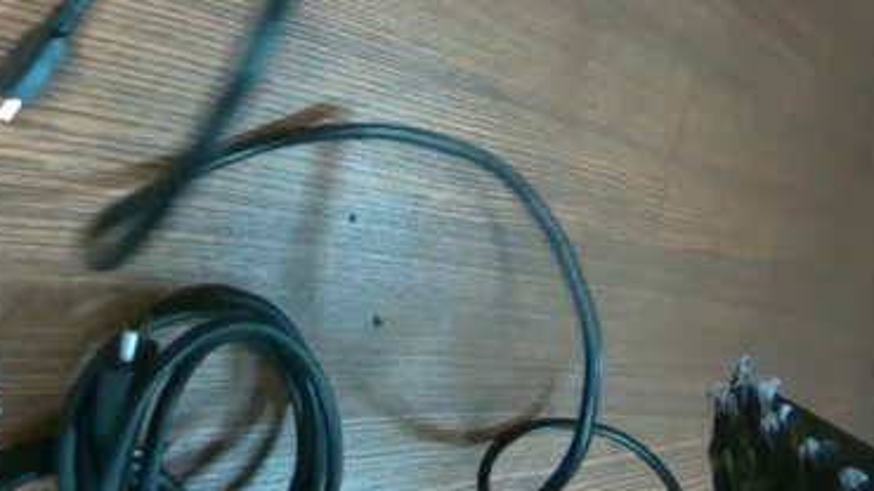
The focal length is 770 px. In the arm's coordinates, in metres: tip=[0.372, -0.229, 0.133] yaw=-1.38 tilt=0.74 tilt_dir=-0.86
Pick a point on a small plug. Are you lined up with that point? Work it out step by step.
Small plug: pixel (27, 69)
Where the gripper would land if lowered straight down: (24, 216)
Gap right in the picture ≈ 0.001 m
Gap up in the picture ≈ 0.041 m
Picture right, in the arm's axes = (cos(yaw), sin(yaw)) = (cos(-1.38), sin(-1.38)) = (0.190, -0.982)
Picture up, in the arm's axes = (-sin(yaw), cos(yaw)) = (0.982, 0.190)
Move = gap right × picture right + gap up × picture up = 0.001 × (0.190, -0.982) + 0.041 × (0.982, 0.190) = (0.040, 0.007) m
Goal = tip + move = (0.372, -0.229) + (0.040, 0.007) = (0.412, -0.222) m
Length of the move = √(0.040² + 0.007²) = 0.041 m
Lined up (within 0.02 m)? 0.041 ≥ 0.02, so no
